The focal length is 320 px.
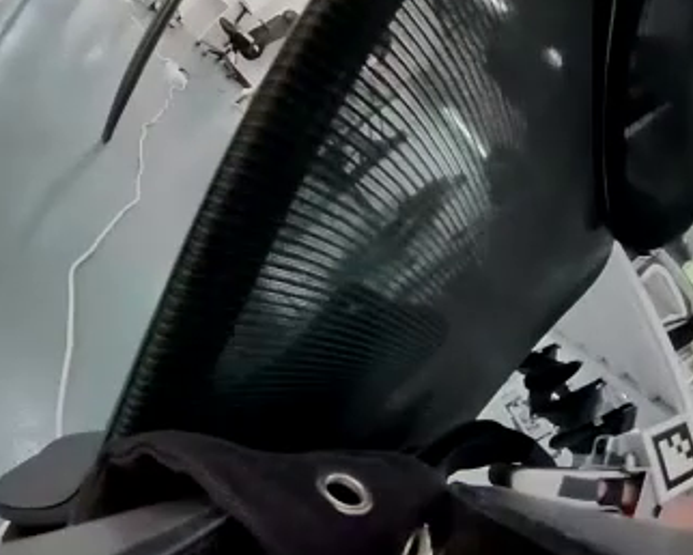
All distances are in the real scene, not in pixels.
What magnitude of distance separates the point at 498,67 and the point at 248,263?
0.15m

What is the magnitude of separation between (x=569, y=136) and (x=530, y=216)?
70 millimetres

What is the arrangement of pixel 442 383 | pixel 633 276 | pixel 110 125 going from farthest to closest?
pixel 110 125, pixel 633 276, pixel 442 383

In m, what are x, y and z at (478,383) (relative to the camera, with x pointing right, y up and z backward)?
(0.147, -0.115, -0.328)

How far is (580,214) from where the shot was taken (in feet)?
0.95

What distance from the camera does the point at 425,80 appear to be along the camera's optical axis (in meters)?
0.12

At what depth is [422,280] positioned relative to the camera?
7.31 inches

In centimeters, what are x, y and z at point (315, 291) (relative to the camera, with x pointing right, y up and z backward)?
(-1.4, -0.6, -14.1)

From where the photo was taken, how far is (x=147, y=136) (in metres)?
1.09

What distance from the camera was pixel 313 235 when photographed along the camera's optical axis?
128 mm

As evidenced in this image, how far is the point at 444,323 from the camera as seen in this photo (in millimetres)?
223

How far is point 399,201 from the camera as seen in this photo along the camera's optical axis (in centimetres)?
14.8

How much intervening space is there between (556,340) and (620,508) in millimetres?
1211

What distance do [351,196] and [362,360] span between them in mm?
99

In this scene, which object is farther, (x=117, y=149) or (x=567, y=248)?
(x=117, y=149)

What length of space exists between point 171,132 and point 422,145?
1.44m

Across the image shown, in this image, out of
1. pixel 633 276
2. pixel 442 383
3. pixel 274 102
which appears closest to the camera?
pixel 274 102

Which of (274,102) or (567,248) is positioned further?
(567,248)

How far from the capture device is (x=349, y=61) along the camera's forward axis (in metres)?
0.10

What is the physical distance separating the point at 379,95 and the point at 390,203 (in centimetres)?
4.6

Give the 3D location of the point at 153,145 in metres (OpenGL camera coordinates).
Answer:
(-0.690, 0.494, -1.075)

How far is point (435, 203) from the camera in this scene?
6.40 inches

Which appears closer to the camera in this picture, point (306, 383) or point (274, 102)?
point (274, 102)
